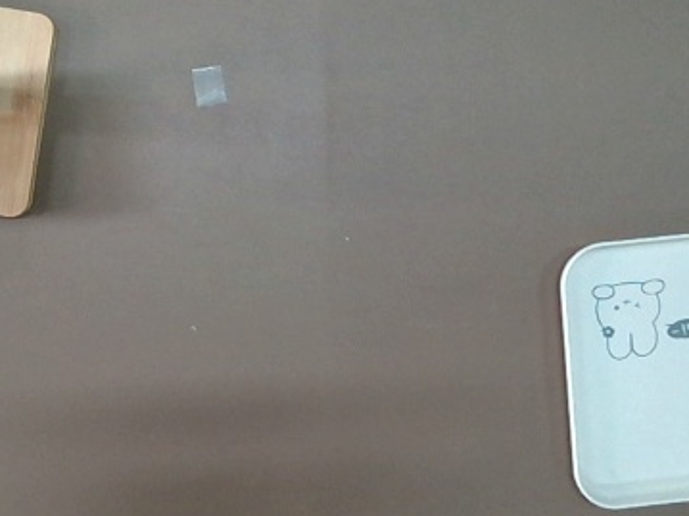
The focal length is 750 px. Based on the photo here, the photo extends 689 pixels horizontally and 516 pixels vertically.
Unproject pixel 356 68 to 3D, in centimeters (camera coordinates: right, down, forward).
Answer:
(0.8, -15.0, 59.7)

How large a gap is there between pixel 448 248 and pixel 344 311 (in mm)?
97

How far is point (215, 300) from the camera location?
58.9cm

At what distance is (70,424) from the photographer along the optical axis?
57.6cm

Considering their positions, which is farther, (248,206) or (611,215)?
(611,215)

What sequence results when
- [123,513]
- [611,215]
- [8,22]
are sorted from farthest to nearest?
[611,215] > [123,513] > [8,22]

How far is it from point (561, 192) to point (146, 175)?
0.332 m

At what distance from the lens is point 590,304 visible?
2.059 ft

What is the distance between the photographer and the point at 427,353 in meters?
0.614

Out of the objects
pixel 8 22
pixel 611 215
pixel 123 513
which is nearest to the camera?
pixel 8 22

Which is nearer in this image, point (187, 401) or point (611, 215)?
point (187, 401)

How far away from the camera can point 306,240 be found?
0.597 meters

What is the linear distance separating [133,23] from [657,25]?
0.416 m

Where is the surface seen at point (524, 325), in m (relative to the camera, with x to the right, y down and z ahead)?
(0.144, 0.055, 0.624)

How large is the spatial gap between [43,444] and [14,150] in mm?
236

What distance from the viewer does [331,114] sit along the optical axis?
1.956 ft

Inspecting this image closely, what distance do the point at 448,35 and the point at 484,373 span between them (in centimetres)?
27.2

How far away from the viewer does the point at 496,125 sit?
2.016 feet

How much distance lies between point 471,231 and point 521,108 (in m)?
0.105

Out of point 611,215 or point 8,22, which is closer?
point 8,22

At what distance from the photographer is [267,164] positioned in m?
0.591

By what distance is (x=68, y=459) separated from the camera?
577 mm

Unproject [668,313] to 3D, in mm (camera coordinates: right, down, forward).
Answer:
(260, 46, 637)
